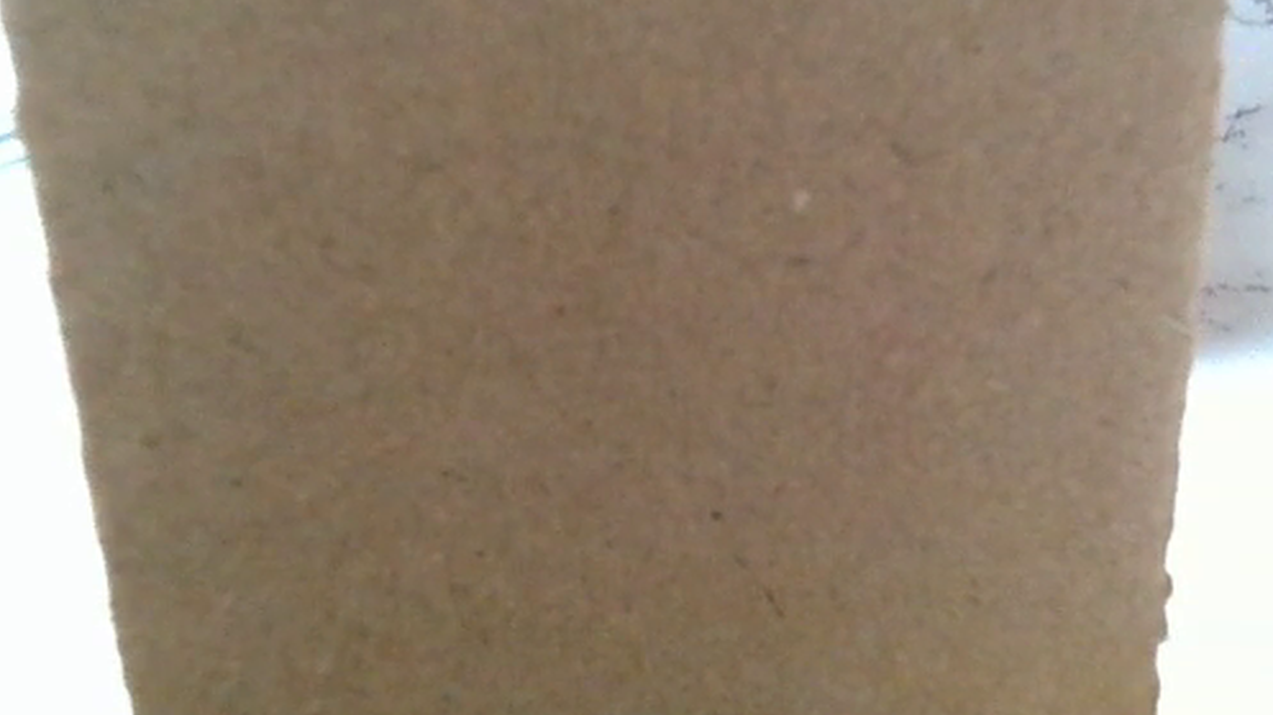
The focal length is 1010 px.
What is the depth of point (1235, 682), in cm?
19.7
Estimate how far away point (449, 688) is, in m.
0.050
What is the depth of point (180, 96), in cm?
4.3
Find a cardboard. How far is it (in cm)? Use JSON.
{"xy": [623, 165], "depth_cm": 4.6}
